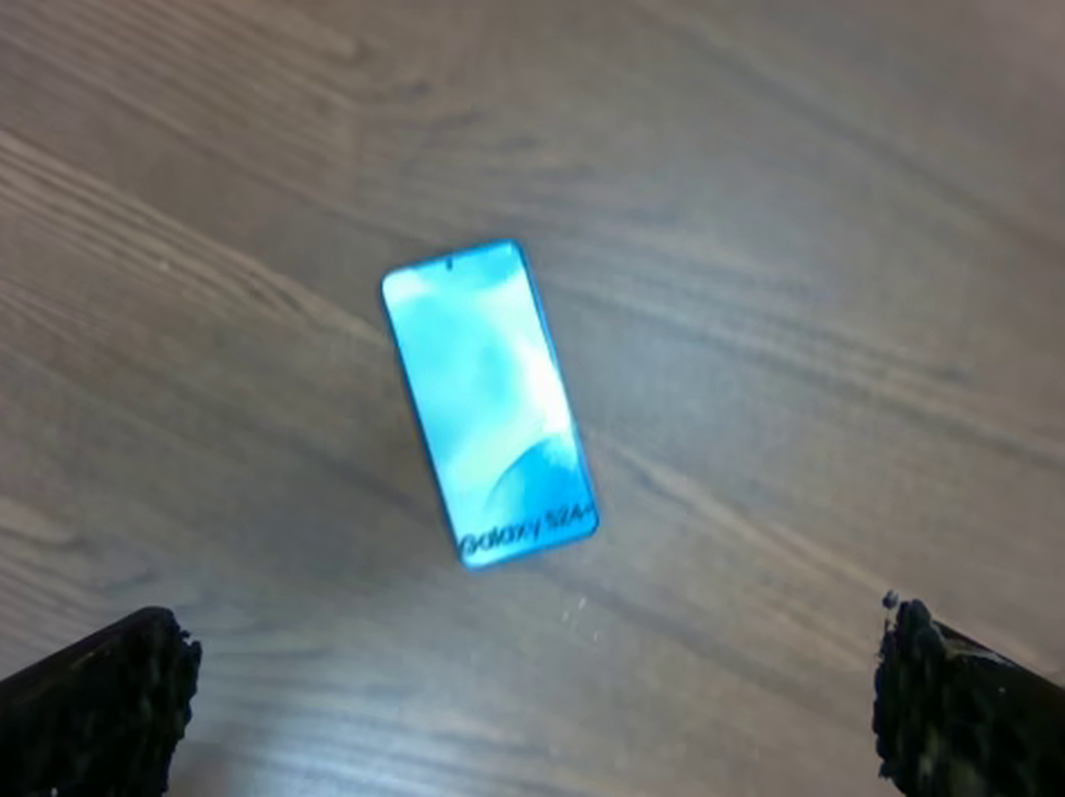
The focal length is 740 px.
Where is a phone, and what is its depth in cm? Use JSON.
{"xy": [460, 300], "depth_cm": 37.1}
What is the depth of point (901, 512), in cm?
40.4
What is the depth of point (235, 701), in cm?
37.5
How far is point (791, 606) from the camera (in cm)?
39.9
